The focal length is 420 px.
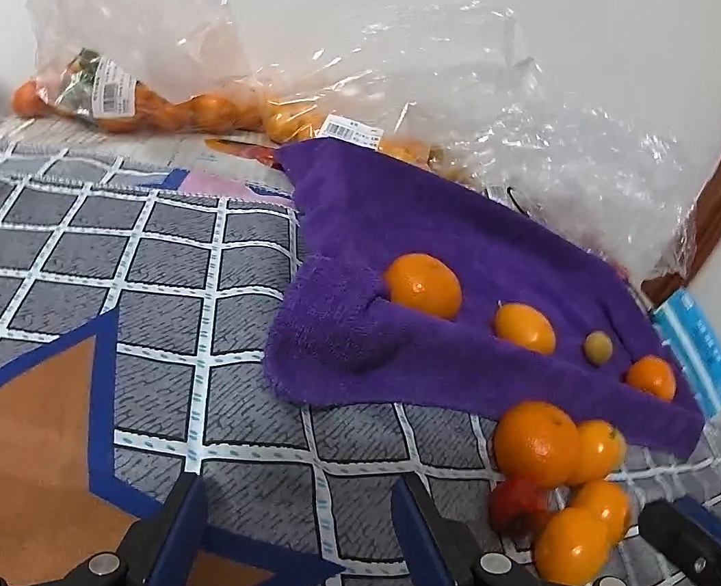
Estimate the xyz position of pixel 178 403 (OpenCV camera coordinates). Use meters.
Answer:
(-0.060, 0.036, 0.127)

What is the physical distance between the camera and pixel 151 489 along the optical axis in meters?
0.10

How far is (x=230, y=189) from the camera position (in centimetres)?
26.0

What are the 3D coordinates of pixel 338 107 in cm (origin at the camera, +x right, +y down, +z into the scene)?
(-1.6, -17.9, 37.6)

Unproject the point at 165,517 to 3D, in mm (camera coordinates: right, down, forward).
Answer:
(-43, 49, 77)

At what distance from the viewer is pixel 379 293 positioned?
158mm

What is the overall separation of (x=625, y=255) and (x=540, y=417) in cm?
46.2

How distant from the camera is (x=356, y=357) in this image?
0.15 metres

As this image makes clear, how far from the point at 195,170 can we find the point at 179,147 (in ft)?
0.15

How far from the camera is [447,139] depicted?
409 mm

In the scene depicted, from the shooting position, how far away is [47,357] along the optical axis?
0.12 m

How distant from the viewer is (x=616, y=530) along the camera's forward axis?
14.0 centimetres

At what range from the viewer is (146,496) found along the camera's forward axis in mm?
99

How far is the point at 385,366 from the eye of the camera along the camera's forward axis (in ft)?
0.52

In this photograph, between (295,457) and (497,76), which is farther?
(497,76)

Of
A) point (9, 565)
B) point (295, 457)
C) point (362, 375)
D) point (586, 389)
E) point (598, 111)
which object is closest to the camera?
point (9, 565)

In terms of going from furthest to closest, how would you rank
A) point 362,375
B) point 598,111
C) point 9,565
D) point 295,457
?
point 598,111 → point 362,375 → point 295,457 → point 9,565

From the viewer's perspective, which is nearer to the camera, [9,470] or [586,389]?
[9,470]

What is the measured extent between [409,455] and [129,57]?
31.2 cm

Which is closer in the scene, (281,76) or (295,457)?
(295,457)

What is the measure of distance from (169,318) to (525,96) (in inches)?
17.06

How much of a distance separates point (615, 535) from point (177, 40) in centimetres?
39.4

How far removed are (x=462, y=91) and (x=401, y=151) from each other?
110 millimetres
